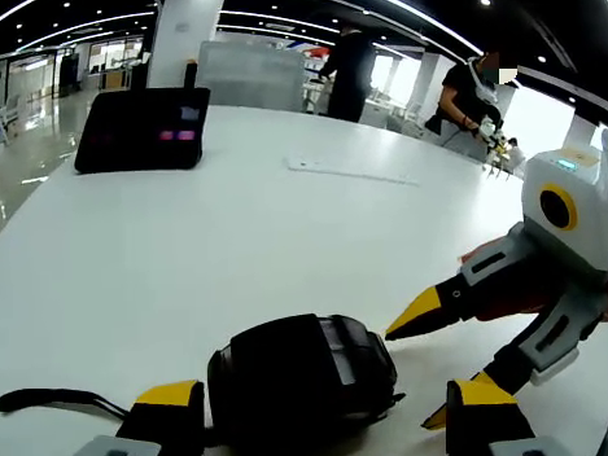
Q1. I'm checking: the tape measure at (297, 385) further than 100 mm from the camera? Return a boolean.
A1. false

Q2. Distance, the tape measure at (297, 385) to the surface at (209, 123) (mm)? No need to be exact.
A2. 741 mm

Q3. Can you tell how far the surface at (392, 329) is from the camera (mm)? No need to be exact.
A3. 186 mm

Q4. Can you tell me whether the surface at (552, 184) or the surface at (427, 430) is closer to the camera?
A4. the surface at (552, 184)

Q5. Kindly provide the distance between the surface at (268, 209) and the surface at (552, 184). Use mm. No need to be exact.
A5. 305 mm

Q6. Is the surface at (403, 140) further away from the camera than the surface at (209, 123)? Return a boolean.
A6. true

